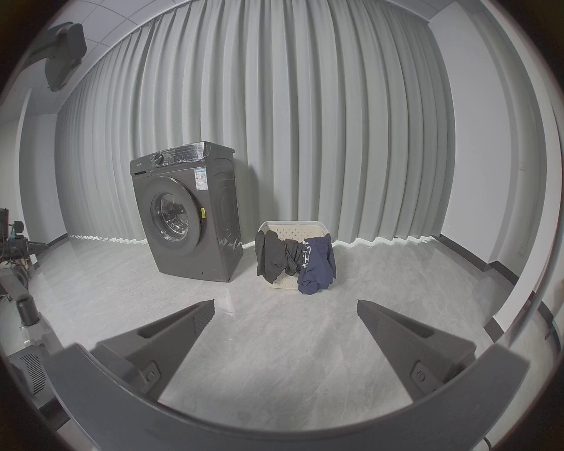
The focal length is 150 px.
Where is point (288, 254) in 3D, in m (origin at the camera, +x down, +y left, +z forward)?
(0.140, -0.030, 0.724)

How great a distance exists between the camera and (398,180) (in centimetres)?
115.6

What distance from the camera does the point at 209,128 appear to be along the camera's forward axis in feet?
3.365

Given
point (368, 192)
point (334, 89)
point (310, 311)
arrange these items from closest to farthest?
point (310, 311) < point (334, 89) < point (368, 192)

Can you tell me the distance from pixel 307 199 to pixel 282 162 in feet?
1.191

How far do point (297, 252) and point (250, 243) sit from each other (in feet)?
2.585

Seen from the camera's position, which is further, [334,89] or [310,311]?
[334,89]

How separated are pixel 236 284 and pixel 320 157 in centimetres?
113.6

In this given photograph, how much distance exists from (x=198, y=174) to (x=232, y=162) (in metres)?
0.365

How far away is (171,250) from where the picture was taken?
0.812 m

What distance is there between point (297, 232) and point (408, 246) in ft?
4.034

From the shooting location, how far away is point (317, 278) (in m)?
0.737

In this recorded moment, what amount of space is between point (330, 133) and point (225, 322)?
1.434 metres

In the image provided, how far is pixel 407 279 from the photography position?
853 mm

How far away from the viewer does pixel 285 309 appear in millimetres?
743

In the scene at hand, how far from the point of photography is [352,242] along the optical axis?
1.383 meters

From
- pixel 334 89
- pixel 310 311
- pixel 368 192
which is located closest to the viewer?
pixel 310 311

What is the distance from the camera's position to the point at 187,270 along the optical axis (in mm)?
904

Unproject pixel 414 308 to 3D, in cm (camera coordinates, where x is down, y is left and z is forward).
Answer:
(47.0, -74.8, 63.0)

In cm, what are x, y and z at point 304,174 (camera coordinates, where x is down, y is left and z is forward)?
(-41.4, -17.6, 119.8)

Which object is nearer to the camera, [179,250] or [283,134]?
[179,250]

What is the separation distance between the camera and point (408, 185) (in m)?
1.175
